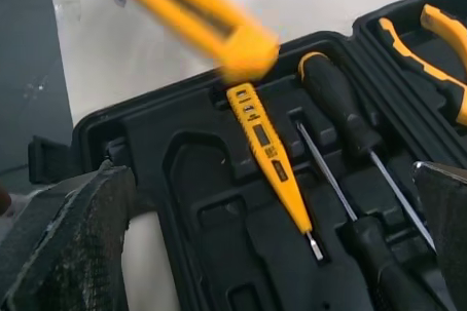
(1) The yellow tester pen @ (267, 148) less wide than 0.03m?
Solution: Yep.
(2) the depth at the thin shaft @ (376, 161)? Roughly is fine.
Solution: Approximately 22cm.
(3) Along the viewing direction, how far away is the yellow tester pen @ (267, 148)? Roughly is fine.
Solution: Approximately 24cm.
